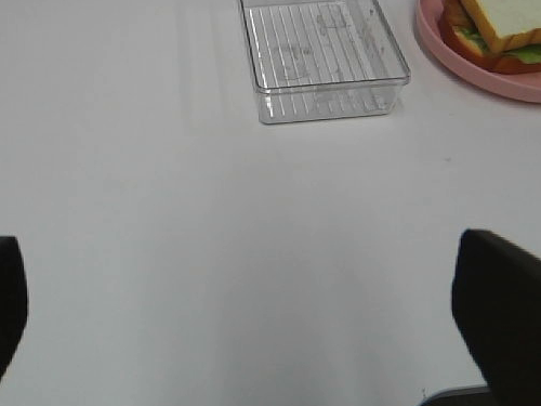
Seen from the camera, the plate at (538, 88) lies at a depth of 477 millimeters.
In this image, the plate sits on the gripper's right.
